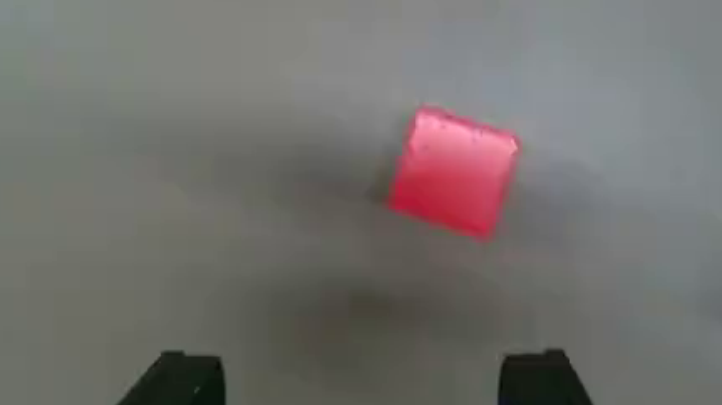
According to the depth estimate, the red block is 30 cm from the camera.
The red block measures 5 cm across.
